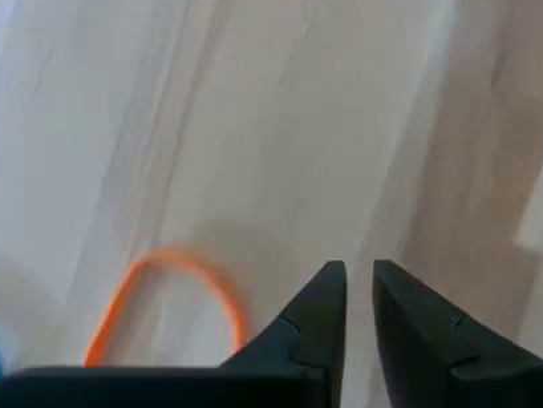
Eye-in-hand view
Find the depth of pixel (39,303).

Its depth is about 155 millimetres.

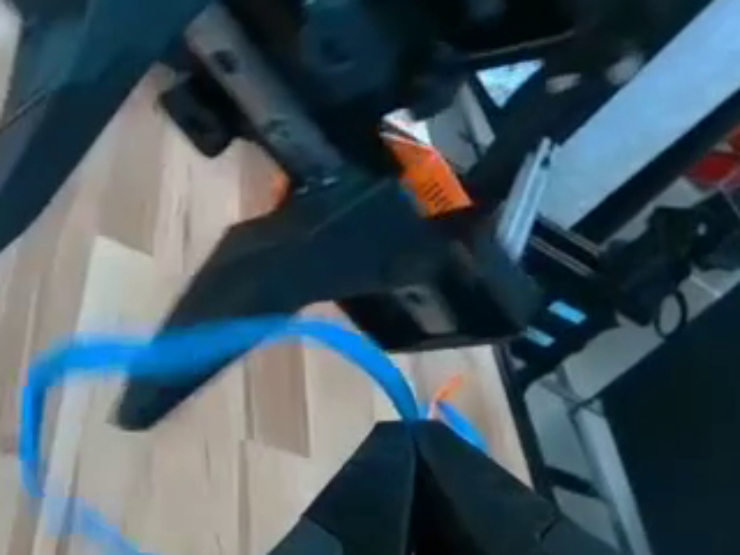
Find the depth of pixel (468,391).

Its depth is about 527 millimetres.

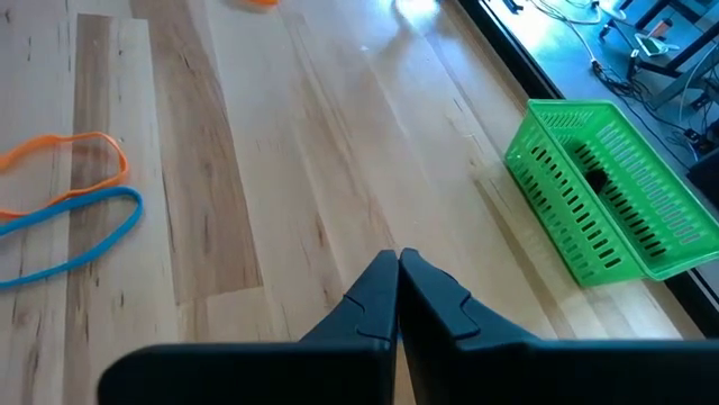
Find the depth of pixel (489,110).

Its depth is about 361 millimetres.

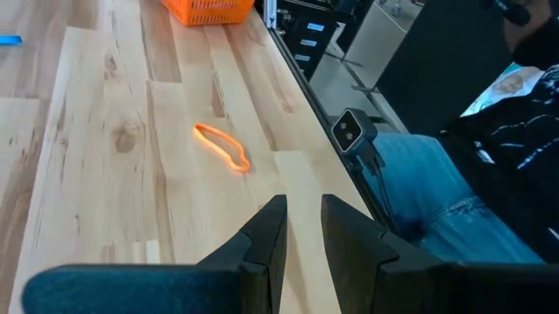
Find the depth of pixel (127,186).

Its depth is about 250 millimetres.

